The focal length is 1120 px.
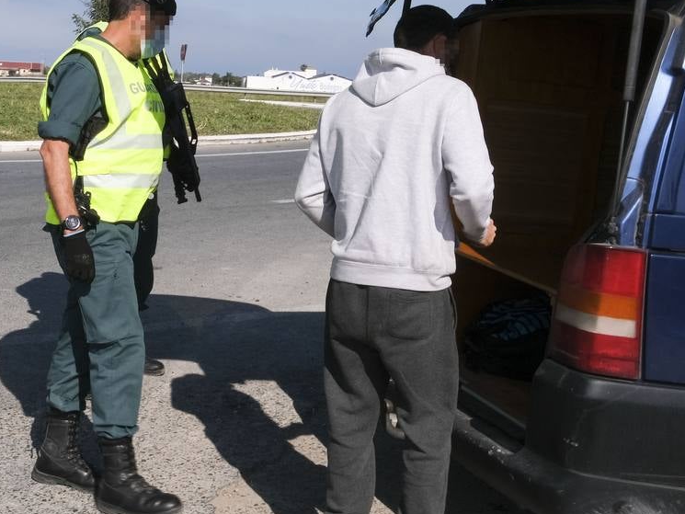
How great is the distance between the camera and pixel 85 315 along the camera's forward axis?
13.2ft

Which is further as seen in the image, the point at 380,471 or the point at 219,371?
the point at 219,371

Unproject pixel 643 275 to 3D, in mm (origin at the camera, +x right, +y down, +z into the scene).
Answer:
(863, 53, 3224)

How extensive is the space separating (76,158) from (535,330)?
210 centimetres

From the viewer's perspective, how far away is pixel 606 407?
3.26 meters

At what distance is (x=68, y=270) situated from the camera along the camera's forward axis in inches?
156

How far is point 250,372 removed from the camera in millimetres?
5943

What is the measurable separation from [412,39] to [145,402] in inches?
103

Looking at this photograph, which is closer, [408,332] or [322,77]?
[408,332]

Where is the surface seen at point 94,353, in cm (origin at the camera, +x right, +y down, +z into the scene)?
(-90, 35, 411)

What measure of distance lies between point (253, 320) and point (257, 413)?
1817 millimetres

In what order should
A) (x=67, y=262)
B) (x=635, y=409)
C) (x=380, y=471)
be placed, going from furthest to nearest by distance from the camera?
(x=380, y=471) → (x=67, y=262) → (x=635, y=409)

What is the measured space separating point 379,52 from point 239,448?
6.85 ft

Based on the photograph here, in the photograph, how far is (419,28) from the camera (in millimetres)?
3471

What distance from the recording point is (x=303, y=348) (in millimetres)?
6479

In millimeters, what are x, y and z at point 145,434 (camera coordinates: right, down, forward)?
(-861, 776, 4941)

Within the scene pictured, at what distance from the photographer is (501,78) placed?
17.2 feet

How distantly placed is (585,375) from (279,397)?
2.50 meters

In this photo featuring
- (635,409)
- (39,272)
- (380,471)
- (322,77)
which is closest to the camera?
(635,409)

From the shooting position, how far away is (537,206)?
5563mm

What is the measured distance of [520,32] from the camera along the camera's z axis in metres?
5.21

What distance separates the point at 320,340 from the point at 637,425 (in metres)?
3.55

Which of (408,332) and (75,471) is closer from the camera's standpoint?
(408,332)
